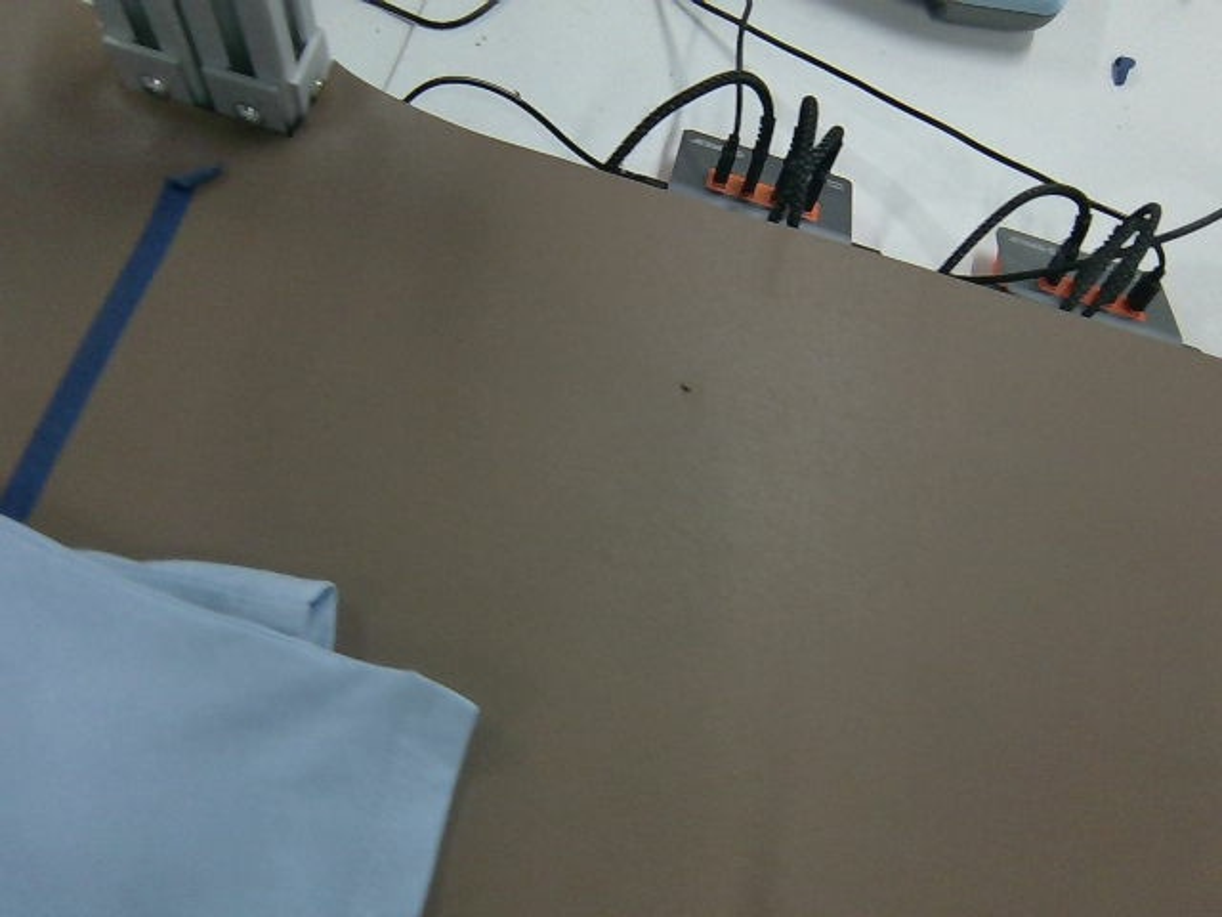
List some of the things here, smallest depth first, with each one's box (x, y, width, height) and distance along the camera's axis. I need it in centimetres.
- light blue cloth: [0, 518, 477, 399]; 24.6 cm
- gray electrical box: [668, 130, 185, 113]; 45.2 cm
- gray electrical box: [995, 227, 189, 117]; 46.2 cm

